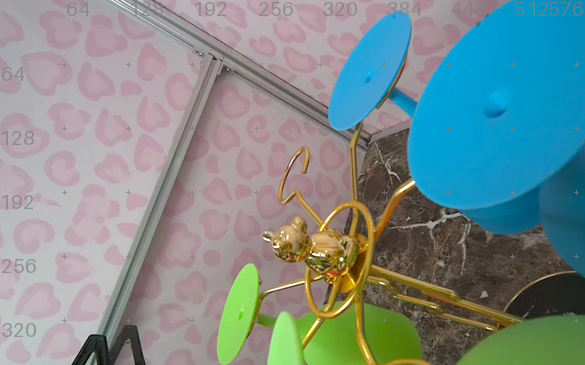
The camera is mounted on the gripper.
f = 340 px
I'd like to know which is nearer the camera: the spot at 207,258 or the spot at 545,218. the spot at 545,218
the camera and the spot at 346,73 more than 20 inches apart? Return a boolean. false
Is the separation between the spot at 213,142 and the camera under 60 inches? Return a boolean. true
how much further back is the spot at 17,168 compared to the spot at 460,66 18.1 inches
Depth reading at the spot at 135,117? 27.0 inches
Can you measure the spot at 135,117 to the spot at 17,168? 8.2 inches
